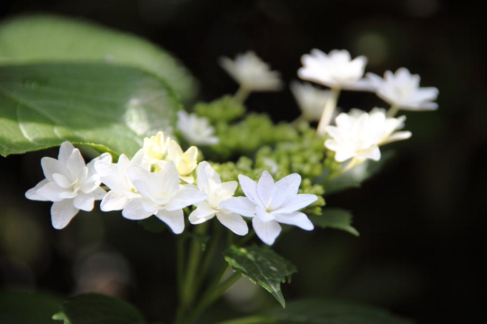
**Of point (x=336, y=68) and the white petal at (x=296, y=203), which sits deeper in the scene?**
point (x=336, y=68)

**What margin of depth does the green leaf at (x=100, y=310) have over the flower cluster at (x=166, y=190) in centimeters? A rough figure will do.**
4

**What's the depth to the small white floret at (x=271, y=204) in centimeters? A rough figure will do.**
20

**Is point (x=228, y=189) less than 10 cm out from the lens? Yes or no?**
No.

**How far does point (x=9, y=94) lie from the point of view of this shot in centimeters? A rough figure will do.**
24

